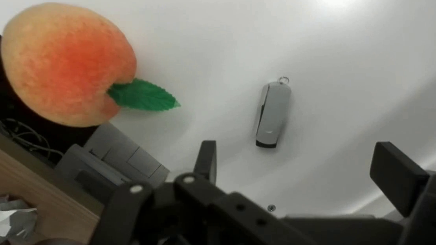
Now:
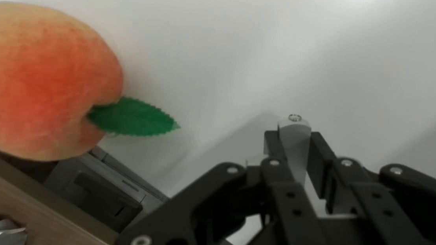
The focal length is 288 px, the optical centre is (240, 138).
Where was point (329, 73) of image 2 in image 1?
[301, 63]
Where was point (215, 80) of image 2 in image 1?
[209, 68]
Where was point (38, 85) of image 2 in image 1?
[78, 62]
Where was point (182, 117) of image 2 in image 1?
[182, 97]
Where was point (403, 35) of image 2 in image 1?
[358, 33]
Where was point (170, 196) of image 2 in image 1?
[170, 170]
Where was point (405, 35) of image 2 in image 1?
[359, 33]
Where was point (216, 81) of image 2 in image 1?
[210, 69]
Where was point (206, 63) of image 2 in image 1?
[202, 54]
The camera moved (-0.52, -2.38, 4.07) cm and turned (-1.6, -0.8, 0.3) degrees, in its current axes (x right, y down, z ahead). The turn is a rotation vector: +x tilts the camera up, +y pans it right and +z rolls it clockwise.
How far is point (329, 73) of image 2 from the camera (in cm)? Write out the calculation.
Match in image 1: (301, 63)
Lens distortion: small
Corrected for the turn = (301, 63) rotated by (1.6, 0.8, -0.3) degrees = (305, 54)
Parallax in x = 305 - 329 = -24 px
Pixels from centre = 305 - 240 = 65 px
Depth = (focal length * move right - pixels from centre * move ahead) / parallax = (288 * (-0.52) - 65 * 4.07) / (-24) = (-149.76 - 264.55) / (-24) = -414.31 / (-24) = 17.3 cm
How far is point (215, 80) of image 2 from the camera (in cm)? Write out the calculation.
Match in image 1: (209, 68)
Lens distortion: small
Corrected for the turn = (209, 68) rotated by (1.6, 0.8, -0.3) degrees = (212, 60)
Parallax in y = 60 - 80 = -20 px
Pixels from centre = 60 - 138 = -78 px
Depth = (focal length * move down - pixels from centre * move ahead) / parallax = (288 * (-2.38) - (-78) * 4.07) / (-20) = (-685.44 - (-317.46)) / (-20) = -367.98 / (-20) = 18.4 cm
